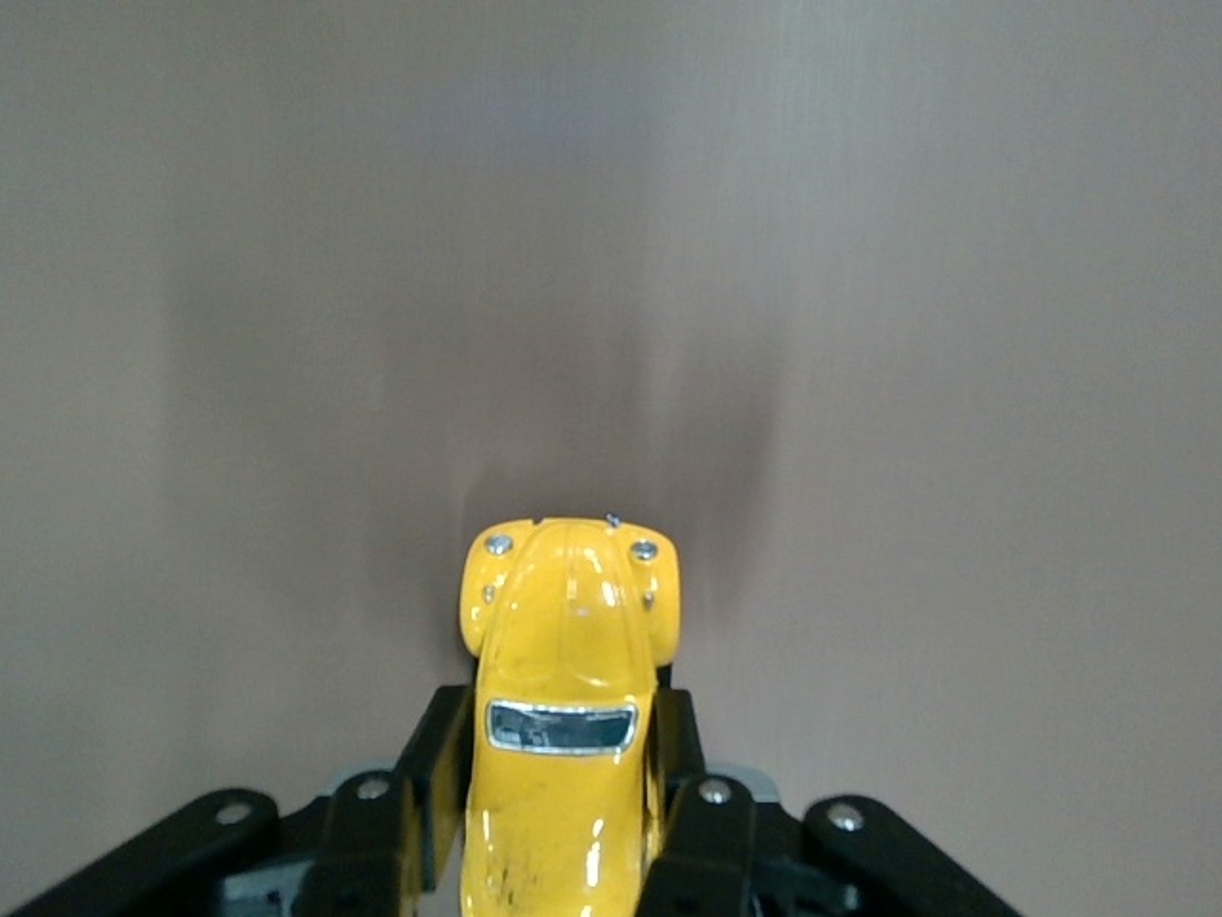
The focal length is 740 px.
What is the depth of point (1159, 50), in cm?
16.3
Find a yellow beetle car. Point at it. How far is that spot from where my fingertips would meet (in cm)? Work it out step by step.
Where the fingertips would meet: at (567, 730), depth: about 16.4 cm
Yellow beetle car: at (569, 600), depth: about 14.4 cm
Forward = object depth - fingertip depth = 14.4 - 16.4 = -2.0 cm
Right of the fingertips: about 0.2 cm
Down from the fingertips: about -3.3 cm
Straight-line distance = sqrt(forward^2 + right^2 + down^2) = sqrt((-2.0)^2 + 0.2^2 + (-3.3)^2) = 3.9 cm
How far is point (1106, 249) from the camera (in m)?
0.17
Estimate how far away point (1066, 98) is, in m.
0.16
